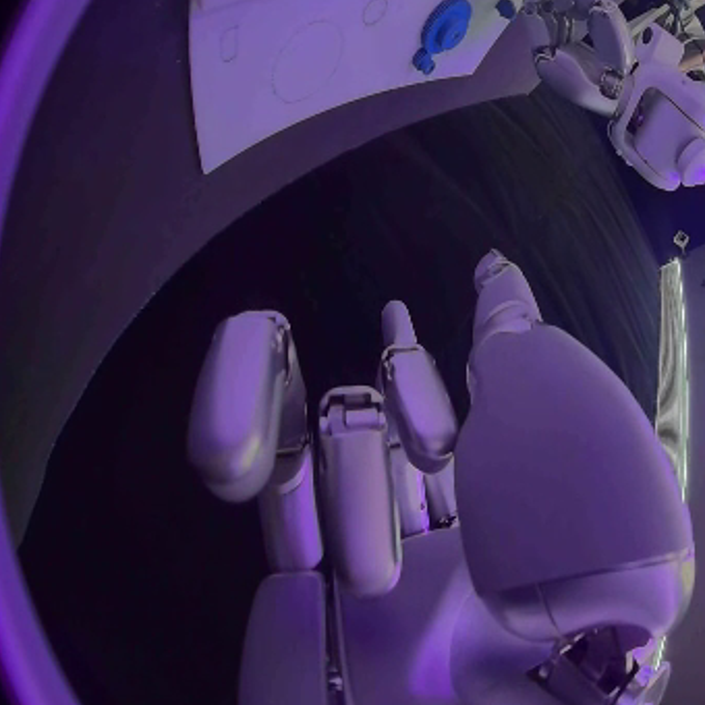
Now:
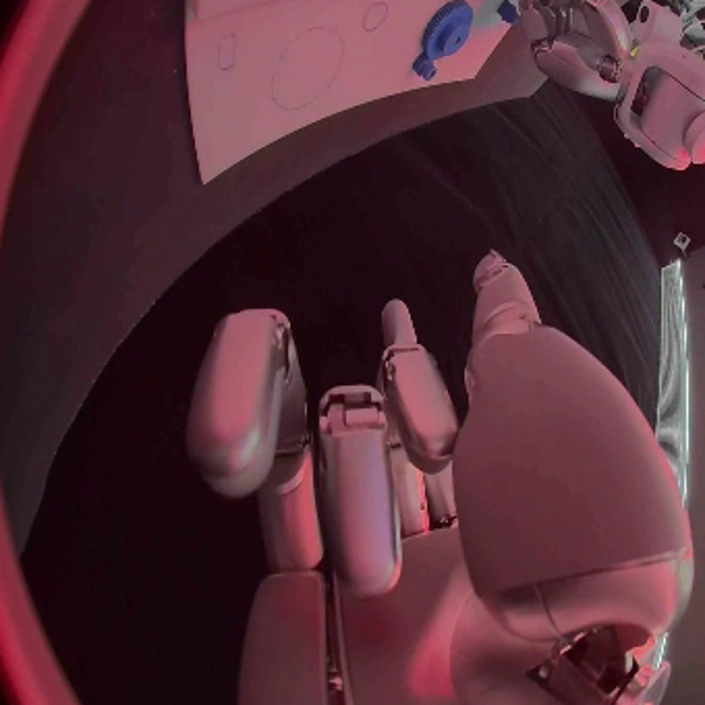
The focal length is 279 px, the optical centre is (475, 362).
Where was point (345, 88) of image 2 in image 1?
[345, 81]
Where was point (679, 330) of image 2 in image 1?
[678, 328]
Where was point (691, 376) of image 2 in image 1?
[690, 373]
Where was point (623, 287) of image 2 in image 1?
[622, 285]
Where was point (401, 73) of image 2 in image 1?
[400, 67]
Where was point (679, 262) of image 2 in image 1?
[678, 260]
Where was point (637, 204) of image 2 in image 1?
[636, 202]
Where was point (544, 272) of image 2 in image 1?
[543, 270]
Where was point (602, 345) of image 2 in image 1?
[601, 342]
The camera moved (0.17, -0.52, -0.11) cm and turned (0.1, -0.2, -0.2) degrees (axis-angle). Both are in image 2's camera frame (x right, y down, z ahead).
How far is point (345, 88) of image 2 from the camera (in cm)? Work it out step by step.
Match in image 1: (345, 81)
Lens distortion: too large to triangulate
Estimated depth ~ 19.0 cm
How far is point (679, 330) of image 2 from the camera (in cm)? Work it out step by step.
Match in image 1: (678, 328)
Lens distortion: too large to triangulate
Estimated depth ~ 203.7 cm
